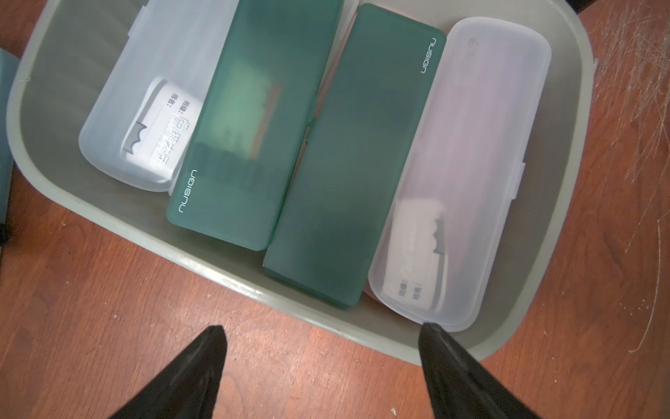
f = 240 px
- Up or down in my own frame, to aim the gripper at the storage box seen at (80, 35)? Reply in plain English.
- In the gripper frame, pointing straight at the storage box seen at (80, 35) requires the gripper to move up.
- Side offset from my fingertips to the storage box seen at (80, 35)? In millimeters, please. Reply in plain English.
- Taken left-right from the claw, the storage box seen at (80, 35) is located 186 millimeters to the left.
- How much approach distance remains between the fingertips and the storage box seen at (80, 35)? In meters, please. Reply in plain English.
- Depth-wise, along the approach, the storage box seen at (80, 35) lies in front of the fingers by 0.146 meters.
